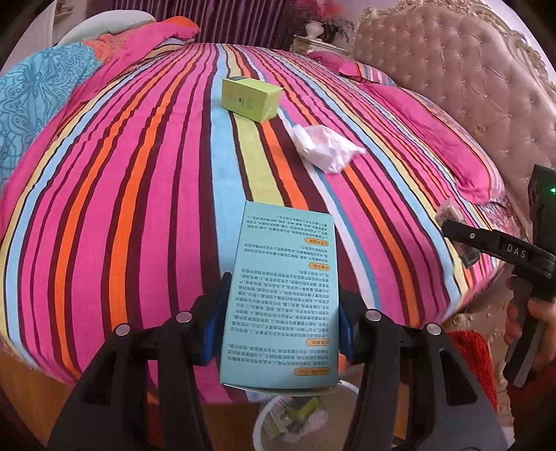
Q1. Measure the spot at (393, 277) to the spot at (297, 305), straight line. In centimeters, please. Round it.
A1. ~16 centimeters.

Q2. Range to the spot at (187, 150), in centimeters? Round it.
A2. ~24 centimeters.

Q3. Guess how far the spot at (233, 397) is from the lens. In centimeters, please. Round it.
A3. ~13 centimeters.

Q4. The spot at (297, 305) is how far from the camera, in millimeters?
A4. ~89 millimeters.

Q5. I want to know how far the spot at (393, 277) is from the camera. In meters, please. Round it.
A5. ~0.20 meters.

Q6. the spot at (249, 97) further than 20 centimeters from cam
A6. Yes.

